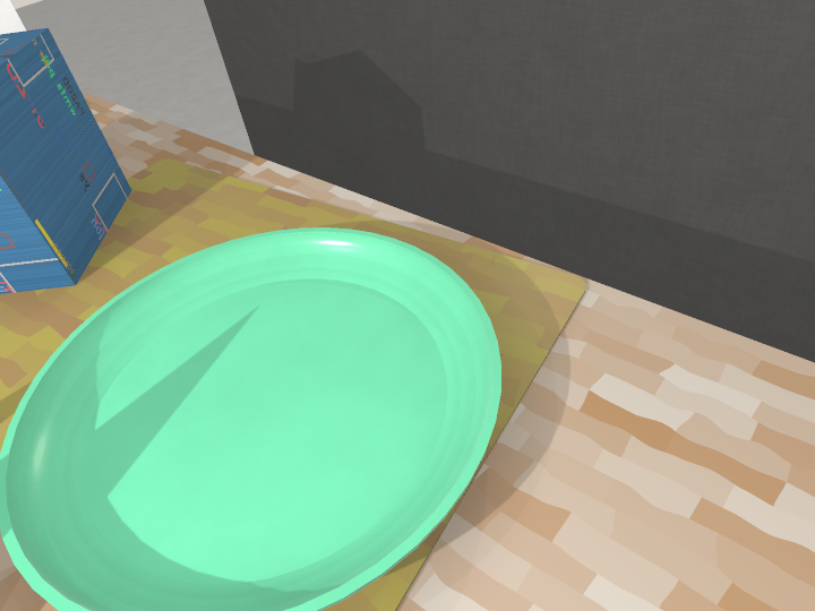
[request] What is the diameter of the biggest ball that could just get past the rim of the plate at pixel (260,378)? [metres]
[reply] Approximately 0.262 metres
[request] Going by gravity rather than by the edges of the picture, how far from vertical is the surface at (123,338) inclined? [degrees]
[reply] Approximately 58°
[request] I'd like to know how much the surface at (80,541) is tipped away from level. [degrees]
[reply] Approximately 29°
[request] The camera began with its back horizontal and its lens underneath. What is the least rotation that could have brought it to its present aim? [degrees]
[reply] Approximately 47°
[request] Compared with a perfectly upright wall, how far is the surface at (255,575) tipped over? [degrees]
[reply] Approximately 88°
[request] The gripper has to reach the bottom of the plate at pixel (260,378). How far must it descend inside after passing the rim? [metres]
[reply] Approximately 0.023 metres
